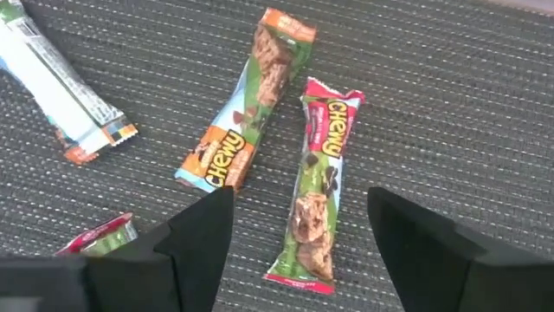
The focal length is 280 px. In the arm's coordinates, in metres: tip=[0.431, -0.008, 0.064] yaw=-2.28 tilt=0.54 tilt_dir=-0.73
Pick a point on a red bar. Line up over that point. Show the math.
Red bar: at (316, 195)
Spot straight below the gripper: (295, 204)
Offset right in the picture ≈ 0.011 m
Offset up in the picture ≈ 0.004 m
Picture right, in the arm's axes = (cos(yaw), sin(yaw)) = (cos(-2.28), sin(-2.28)) = (-0.651, -0.759)
Picture up, in the arm's axes = (-sin(yaw), cos(yaw)) = (0.759, -0.651)
Move = offset right × picture right + offset up × picture up = 0.011 × (-0.651, -0.759) + 0.004 × (0.759, -0.651) = (-0.004, -0.011) m
New position = tip + move = (0.431, -0.008) + (-0.004, -0.011) = (0.427, -0.019) m
Distance to move = √((-0.004)² + (-0.011)²) = 0.012 m
Lined up to begin with (within 0.02 m)? 0.012 < 0.02, so yes
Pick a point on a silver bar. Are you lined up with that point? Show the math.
Silver bar: at (55, 82)
Spot straight below the gripper: (295, 204)
Offset right in the picture ≈ -0.135 m
Offset up in the picture ≈ 0.067 m
Picture right, in the arm's axes = (cos(yaw), sin(yaw)) = (cos(-2.28), sin(-2.28)) = (-0.651, -0.759)
Picture up, in the arm's axes = (-sin(yaw), cos(yaw)) = (0.759, -0.651)
Move = offset right × picture right + offset up × picture up = -0.135 × (-0.651, -0.759) + 0.067 × (0.759, -0.651) = (0.139, 0.059) m
New position = tip + move = (0.431, -0.008) + (0.139, 0.059) = (0.570, 0.051) m
Distance to move = √(0.139² + 0.059²) = 0.151 m
Lined up (within 0.02 m)? 0.151 ≥ 0.02, so no
